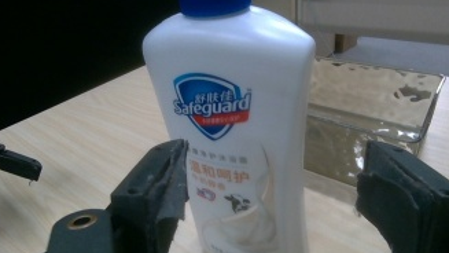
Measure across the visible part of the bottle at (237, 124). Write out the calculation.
Actual size: about 8.7 cm
Endpoints: (165, 122), (305, 127)
Size in pixels = sqrt((305 - 165)^2 + (127 - 122)^2) = 140 px
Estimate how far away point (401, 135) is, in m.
0.39
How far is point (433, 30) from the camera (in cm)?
142.8
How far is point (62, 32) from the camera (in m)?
1.22
